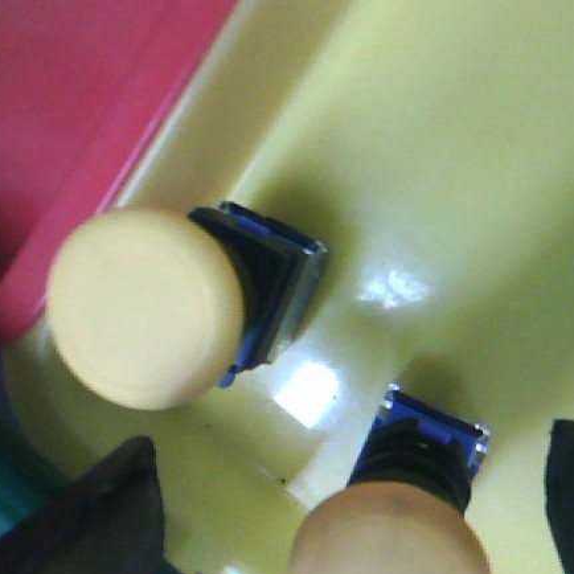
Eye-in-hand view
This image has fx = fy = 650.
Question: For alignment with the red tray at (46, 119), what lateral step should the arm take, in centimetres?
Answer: 9.7 to the left

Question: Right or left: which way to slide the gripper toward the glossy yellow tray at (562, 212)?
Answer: right

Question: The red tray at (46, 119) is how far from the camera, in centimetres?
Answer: 20.4

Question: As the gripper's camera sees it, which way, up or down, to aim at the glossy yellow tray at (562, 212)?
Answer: up

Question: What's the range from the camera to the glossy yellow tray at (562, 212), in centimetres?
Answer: 17.9

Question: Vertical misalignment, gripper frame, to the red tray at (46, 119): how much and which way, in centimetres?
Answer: 5.2 up

